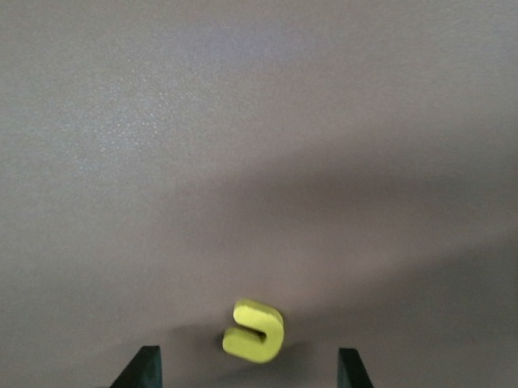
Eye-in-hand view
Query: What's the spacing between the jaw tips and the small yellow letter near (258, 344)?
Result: Around 0.009m to the small yellow letter near (258, 344).
